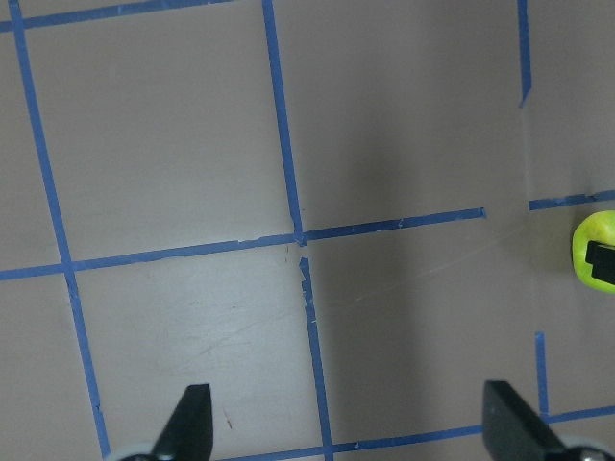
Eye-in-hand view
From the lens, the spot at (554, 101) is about 44 cm away.
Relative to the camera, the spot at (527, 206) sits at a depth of 46 cm.
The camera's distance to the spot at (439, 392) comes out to 48 cm.
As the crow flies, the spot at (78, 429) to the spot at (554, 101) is 61 cm.
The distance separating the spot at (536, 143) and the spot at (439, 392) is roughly 28 cm.
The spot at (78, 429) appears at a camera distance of 48 cm.
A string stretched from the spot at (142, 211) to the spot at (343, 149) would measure 21 cm.
